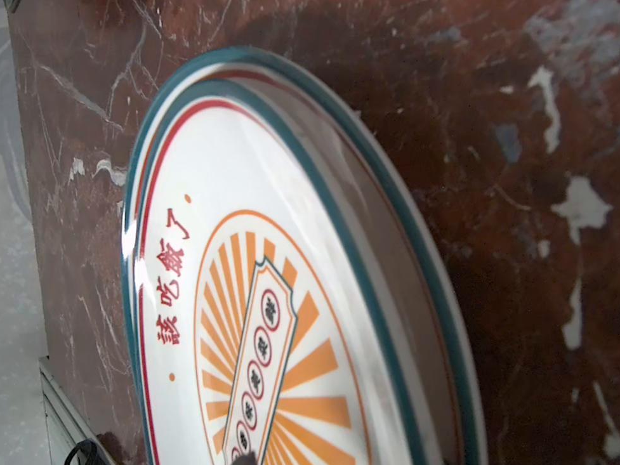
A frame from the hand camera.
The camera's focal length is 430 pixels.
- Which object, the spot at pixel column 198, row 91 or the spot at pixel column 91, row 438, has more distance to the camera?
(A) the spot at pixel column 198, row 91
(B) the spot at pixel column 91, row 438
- (B)
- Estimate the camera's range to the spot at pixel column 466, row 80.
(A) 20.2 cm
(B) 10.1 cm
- (B)
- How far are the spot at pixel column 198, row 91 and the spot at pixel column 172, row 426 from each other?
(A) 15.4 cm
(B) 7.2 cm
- (A)
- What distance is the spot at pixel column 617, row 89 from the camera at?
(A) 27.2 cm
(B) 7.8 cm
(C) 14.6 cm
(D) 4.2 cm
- (B)
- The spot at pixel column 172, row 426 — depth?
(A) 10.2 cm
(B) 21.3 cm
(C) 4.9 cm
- (B)
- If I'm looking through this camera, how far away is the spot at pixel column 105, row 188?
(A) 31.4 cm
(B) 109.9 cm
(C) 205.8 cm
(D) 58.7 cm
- (A)
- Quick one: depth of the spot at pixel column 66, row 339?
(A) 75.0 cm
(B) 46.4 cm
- (B)
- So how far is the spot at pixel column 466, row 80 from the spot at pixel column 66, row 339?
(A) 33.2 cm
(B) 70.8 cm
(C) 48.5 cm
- (C)
